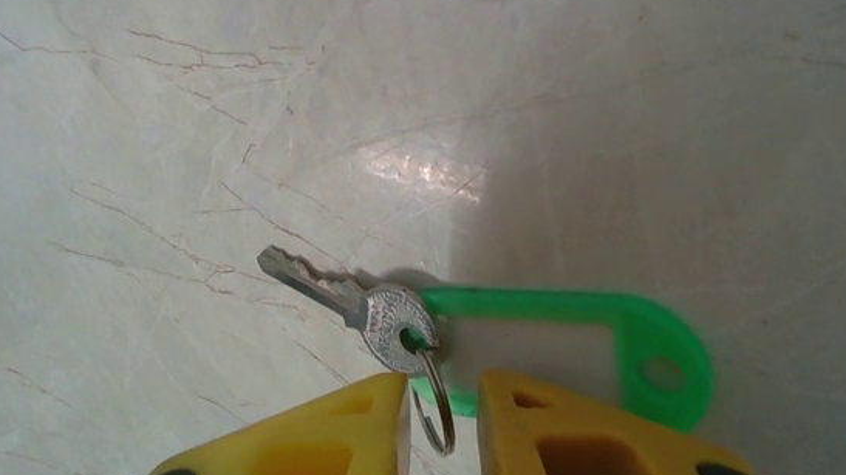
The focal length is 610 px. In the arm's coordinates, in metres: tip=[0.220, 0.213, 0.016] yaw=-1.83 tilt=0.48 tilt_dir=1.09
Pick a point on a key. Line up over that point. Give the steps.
Key: at (388, 310)
Going straight down, the gripper lands at: (457, 384)
Error right in the image: about -0.012 m
Error up in the image: about 0.011 m
Image right, in the arm's axes = (cos(yaw), sin(yaw)) = (cos(-1.83), sin(-1.83)) = (-0.256, -0.967)
Image up, in the arm's axes = (-sin(yaw), cos(yaw)) = (0.967, -0.256)
Move = error right * image right + error up * image up = -0.012 * (-0.256, -0.967) + 0.011 * (0.967, -0.256) = (0.014, 0.009) m
New position = tip + move = (0.220, 0.213) + (0.014, 0.009) = (0.234, 0.222) m
Length of the move = sqrt(0.014^2 + 0.009^2) = 0.017 m
Lined up before moving (within 0.02 m)? 0.017 < 0.02, so yes
